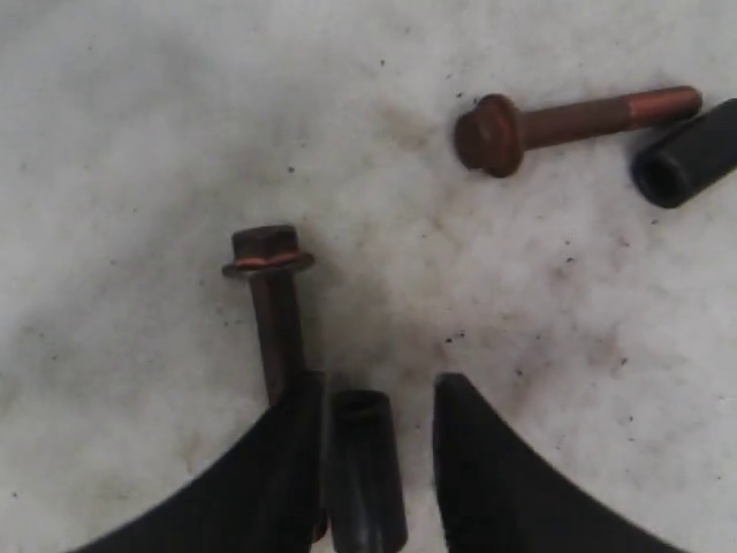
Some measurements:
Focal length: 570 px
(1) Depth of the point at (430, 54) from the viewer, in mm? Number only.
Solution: 144
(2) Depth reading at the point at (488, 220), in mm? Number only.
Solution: 150
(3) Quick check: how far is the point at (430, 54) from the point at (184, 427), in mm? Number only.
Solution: 108
